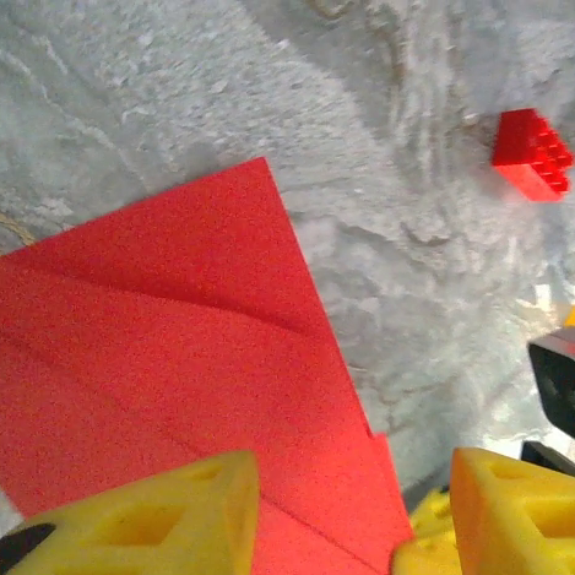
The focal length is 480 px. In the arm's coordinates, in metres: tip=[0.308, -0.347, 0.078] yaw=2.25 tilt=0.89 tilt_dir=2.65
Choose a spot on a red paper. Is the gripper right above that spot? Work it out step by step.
Red paper: at (131, 342)
Going straight down, the gripper lands at: (181, 399)
Offset right in the picture ≈ -0.012 m
Offset up in the picture ≈ 0.019 m
Picture right, in the arm's axes = (cos(yaw), sin(yaw)) = (cos(2.25), sin(2.25)) = (-0.628, 0.778)
Picture up, in the arm's axes = (-sin(yaw), cos(yaw)) = (-0.778, -0.628)
Move = offset right × picture right + offset up × picture up = -0.012 × (-0.628, 0.778) + 0.019 × (-0.778, -0.628) = (-0.007, -0.021) m
Goal = tip + move = (0.308, -0.347) + (-0.007, -0.021) = (0.301, -0.368) m
Distance to move = √((-0.007)² + (-0.021)²) = 0.022 m
Lined up (within 0.02 m)? 0.022 ≥ 0.02, so no
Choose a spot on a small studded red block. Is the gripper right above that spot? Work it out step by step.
Small studded red block: at (532, 155)
Going straight down, the gripper lands at: (181, 399)
Offset right in the picture ≈ 0.197 m
Offset up in the picture ≈ 0.085 m
Picture right, in the arm's axes = (cos(yaw), sin(yaw)) = (cos(2.25), sin(2.25)) = (-0.628, 0.778)
Picture up, in the arm's axes = (-sin(yaw), cos(yaw)) = (-0.778, -0.628)
Move = offset right × picture right + offset up × picture up = 0.197 × (-0.628, 0.778) + 0.085 × (-0.778, -0.628) = (-0.190, 0.100) m
Goal = tip + move = (0.308, -0.347) + (-0.190, 0.100) = (0.118, -0.247) m
Distance to move = √((-0.190)² + 0.100²) = 0.215 m
Lined up (within 0.02 m)? 0.215 ≥ 0.02, so no
